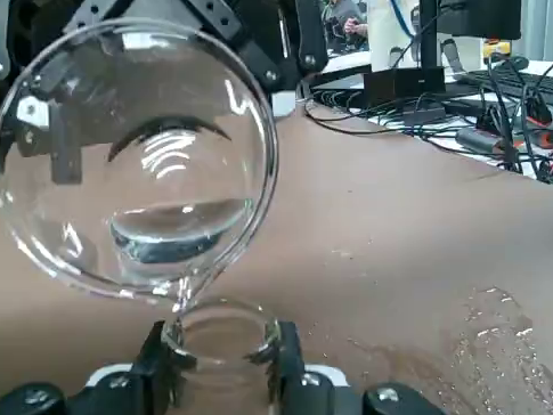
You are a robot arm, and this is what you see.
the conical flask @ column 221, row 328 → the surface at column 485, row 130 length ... 71.7 centimetres.
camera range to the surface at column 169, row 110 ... 19.2 centimetres.
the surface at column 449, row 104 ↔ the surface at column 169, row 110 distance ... 89.2 centimetres.
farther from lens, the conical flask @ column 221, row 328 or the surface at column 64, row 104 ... The surface at column 64, row 104.
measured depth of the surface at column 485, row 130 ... 74.7 centimetres.
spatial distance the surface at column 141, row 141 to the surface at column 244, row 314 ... 9.0 centimetres.
